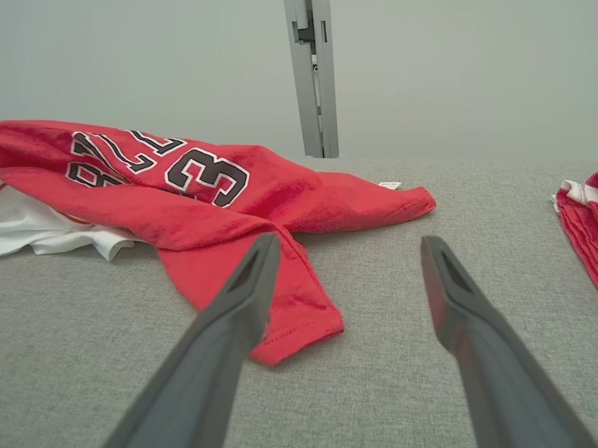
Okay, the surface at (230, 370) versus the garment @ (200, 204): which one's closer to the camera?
the surface at (230, 370)
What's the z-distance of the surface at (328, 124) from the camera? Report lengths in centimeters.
73.2 cm
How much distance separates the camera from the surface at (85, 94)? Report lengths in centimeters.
81.5 cm
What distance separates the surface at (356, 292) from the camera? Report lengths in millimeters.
245 mm
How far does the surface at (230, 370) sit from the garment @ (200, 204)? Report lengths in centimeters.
23.2 cm
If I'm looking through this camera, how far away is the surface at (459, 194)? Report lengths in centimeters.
33.4 cm
